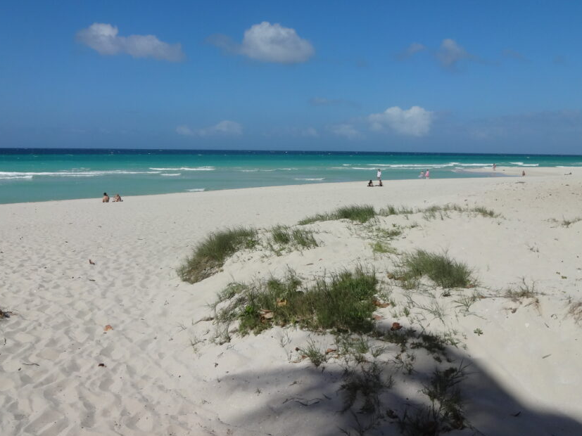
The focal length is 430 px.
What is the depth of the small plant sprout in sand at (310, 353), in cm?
402.0
